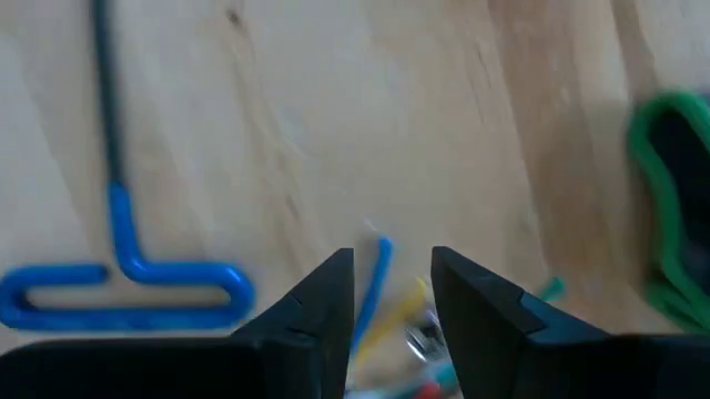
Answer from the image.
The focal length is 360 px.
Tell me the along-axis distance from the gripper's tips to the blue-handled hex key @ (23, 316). 2.2 cm
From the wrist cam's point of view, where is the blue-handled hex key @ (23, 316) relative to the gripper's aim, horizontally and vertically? 14.7 cm to the left; 3.8 cm down
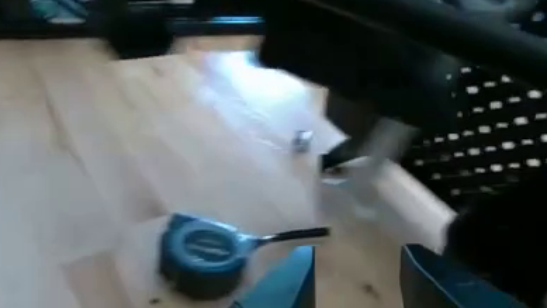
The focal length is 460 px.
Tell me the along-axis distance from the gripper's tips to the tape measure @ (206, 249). 19.0 cm
